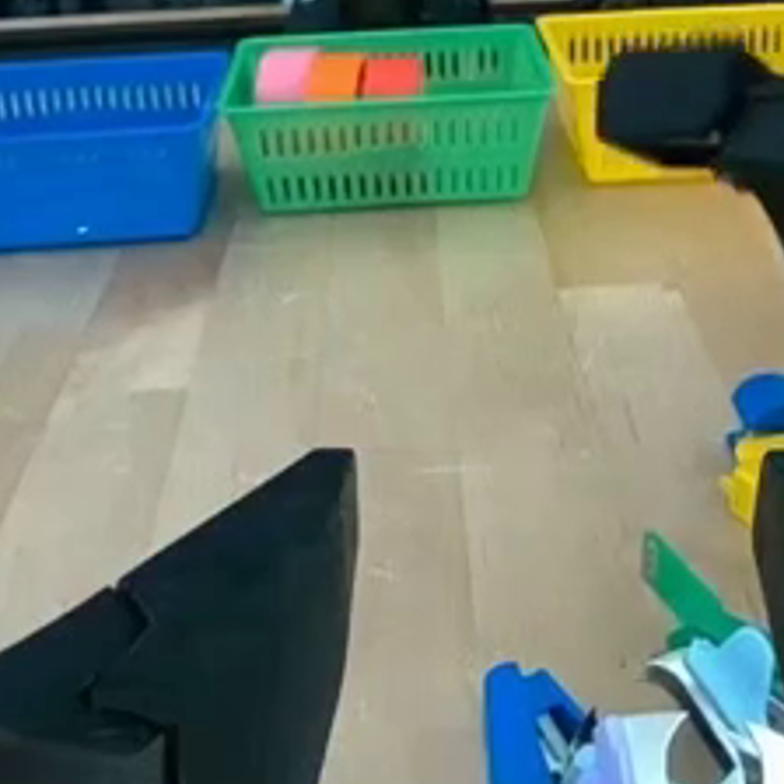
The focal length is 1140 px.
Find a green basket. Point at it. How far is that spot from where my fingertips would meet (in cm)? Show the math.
Where the fingertips would meet: at (552, 501), depth ≈ 11.0 cm
Green basket: at (442, 148), depth ≈ 50.8 cm
Forward = object depth - fingertip depth = 50.8 - 11.0 = 39.8 cm
Right of the fingertips ≈ -1.2 cm
Down from the fingertips ≈ -8.8 cm
Straight-line distance = √(forward² + right² + down²) = √(39.8² + (-1.2)² + (-8.8)²) = 40.8 cm
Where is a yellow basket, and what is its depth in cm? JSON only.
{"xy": [782, 29], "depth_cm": 60.4}
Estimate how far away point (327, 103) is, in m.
0.493
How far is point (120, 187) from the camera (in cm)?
49.1
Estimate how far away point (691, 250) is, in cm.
48.3
